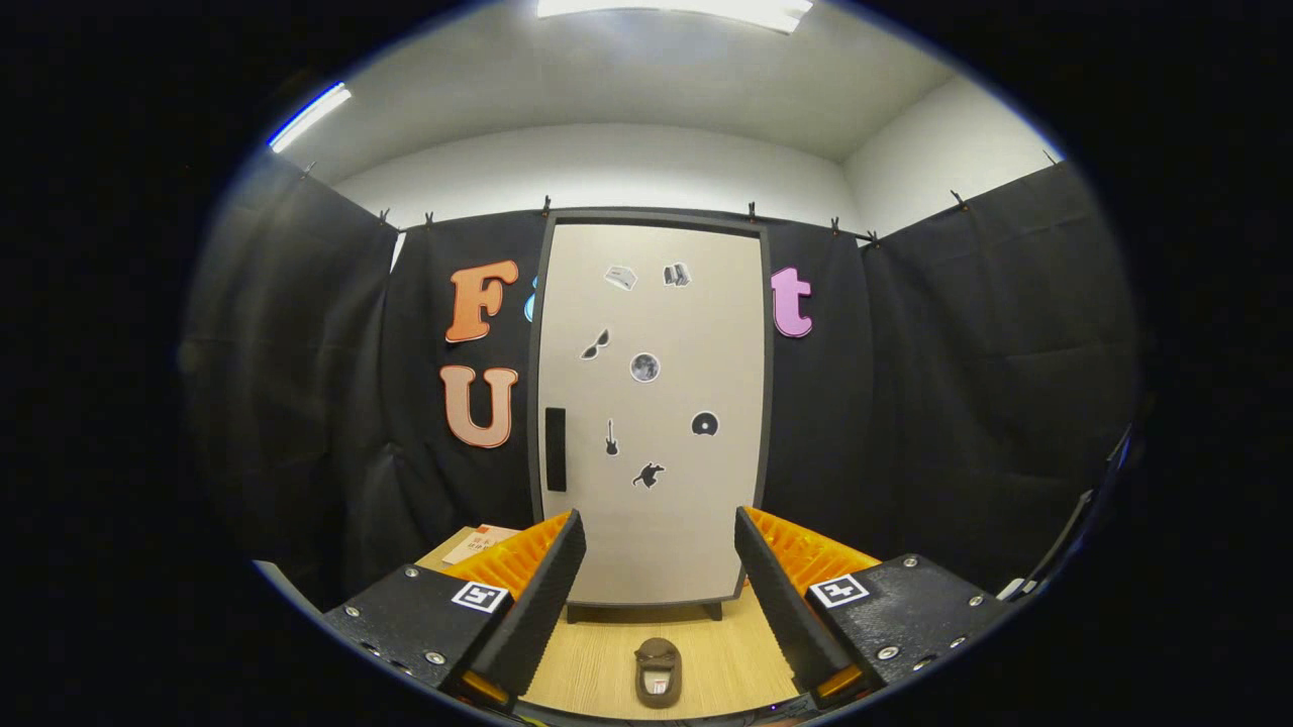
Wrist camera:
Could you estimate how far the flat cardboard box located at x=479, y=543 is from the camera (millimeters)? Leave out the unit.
613

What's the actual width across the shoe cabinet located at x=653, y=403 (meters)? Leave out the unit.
0.355

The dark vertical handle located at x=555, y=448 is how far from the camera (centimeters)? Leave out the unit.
43.7

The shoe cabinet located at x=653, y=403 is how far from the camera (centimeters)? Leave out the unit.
46.3

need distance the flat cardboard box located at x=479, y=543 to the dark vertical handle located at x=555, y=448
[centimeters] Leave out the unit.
47.7

